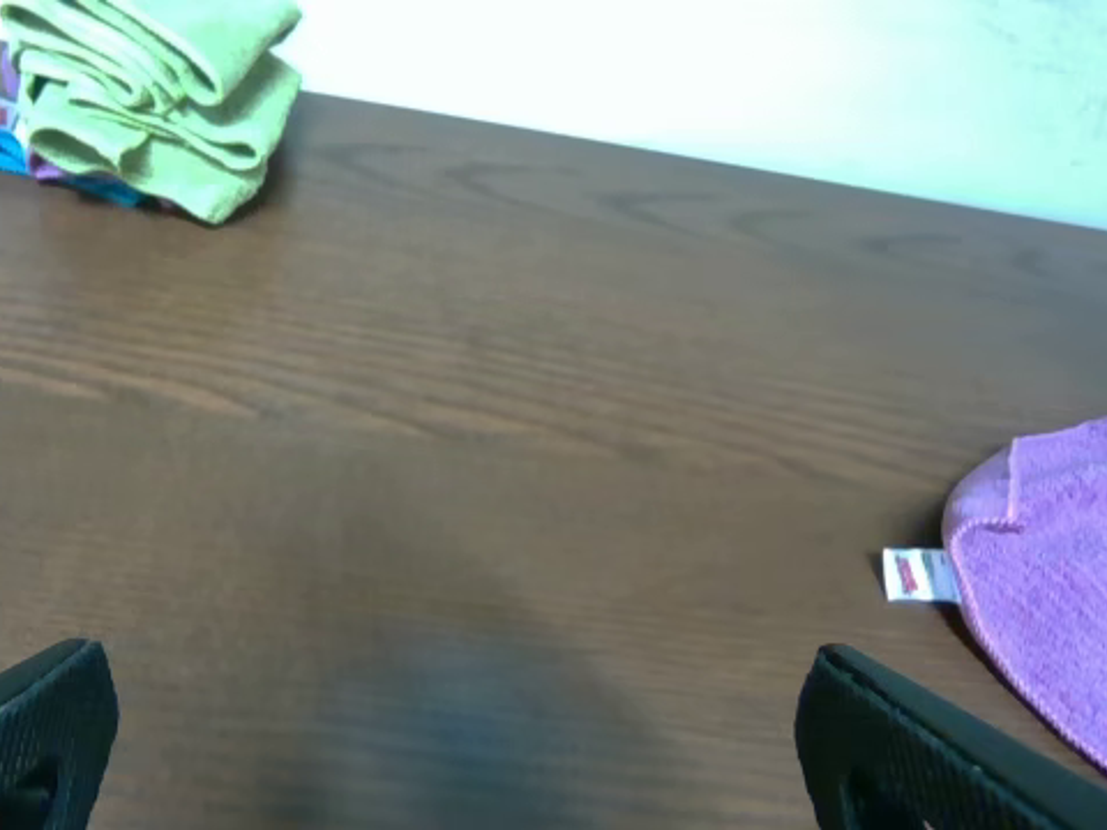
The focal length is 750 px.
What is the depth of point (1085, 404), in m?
0.443
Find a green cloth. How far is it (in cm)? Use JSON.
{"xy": [160, 88], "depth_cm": 36.3}
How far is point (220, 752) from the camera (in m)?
0.217
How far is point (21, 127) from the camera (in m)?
0.364
